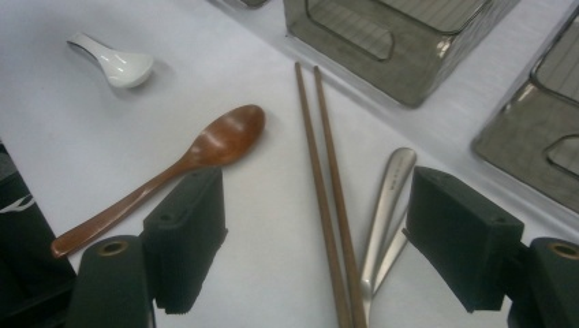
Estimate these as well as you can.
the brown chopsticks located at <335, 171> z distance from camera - 22 centimetres
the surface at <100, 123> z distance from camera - 26 centimetres
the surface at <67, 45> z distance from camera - 31 centimetres
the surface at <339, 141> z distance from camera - 24 centimetres
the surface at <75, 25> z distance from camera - 33 centimetres
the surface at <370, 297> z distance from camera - 18 centimetres
